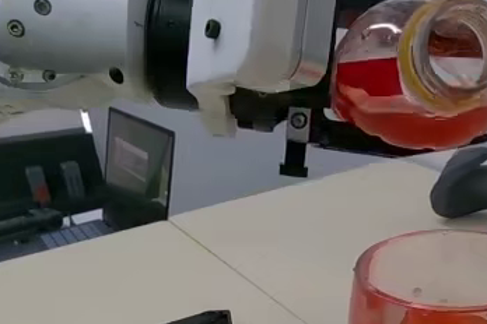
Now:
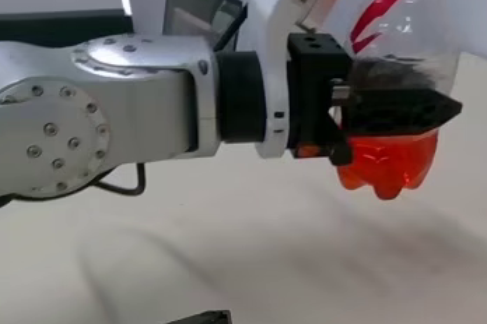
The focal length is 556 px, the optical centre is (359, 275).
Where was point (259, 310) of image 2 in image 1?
out of view
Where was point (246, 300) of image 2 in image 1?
out of view
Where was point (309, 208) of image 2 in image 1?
out of view
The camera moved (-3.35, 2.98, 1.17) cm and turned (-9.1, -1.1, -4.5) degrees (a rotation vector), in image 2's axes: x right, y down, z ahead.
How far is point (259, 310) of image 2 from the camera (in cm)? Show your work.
Same point in image 1: out of view, so can't triangulate
Depth by eye ≈ 34.1 cm
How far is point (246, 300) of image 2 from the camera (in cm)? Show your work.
Same point in image 1: out of view, so can't triangulate
Depth by eye ≈ 34.9 cm
